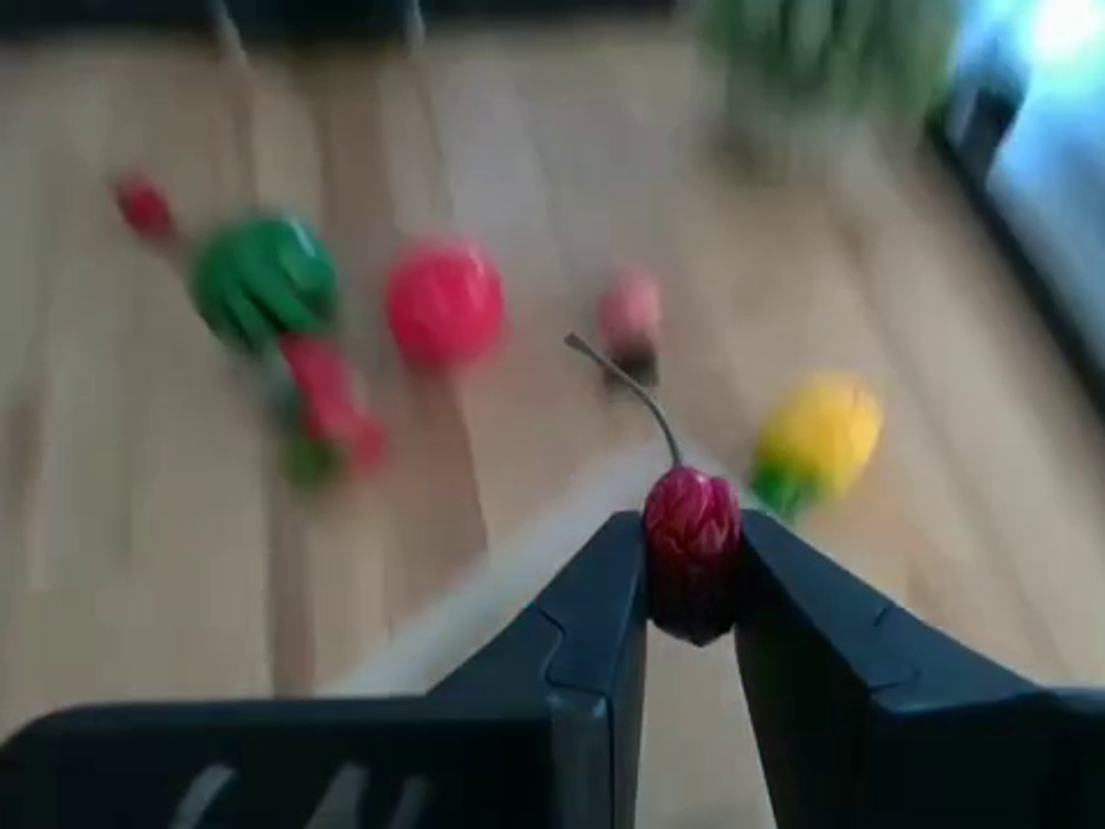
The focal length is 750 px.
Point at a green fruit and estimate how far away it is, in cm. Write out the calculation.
Pixel: (265, 284)
Endpoints: (195, 304), (331, 260)
Apparent size = √((331 − 195)² + (304 − 260)²) = 143 px
Actual size ≈ 5.7 cm
Depth = focal length × actual size ÷ apparent size = 750 × 5.7 ÷ 143 = 29.9 cm
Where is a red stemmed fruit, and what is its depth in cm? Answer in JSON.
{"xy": [689, 514], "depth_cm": 10.1}
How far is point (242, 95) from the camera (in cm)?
43.1
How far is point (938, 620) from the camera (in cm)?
33.1
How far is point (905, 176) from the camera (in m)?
0.48
